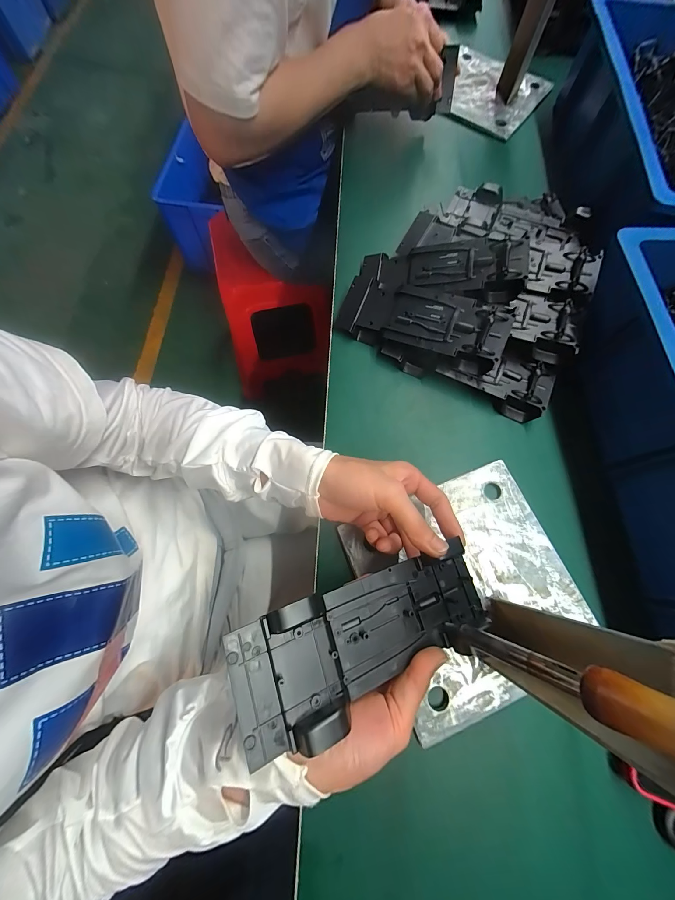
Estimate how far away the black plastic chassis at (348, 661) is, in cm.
21.3
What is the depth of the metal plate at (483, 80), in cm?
56.3
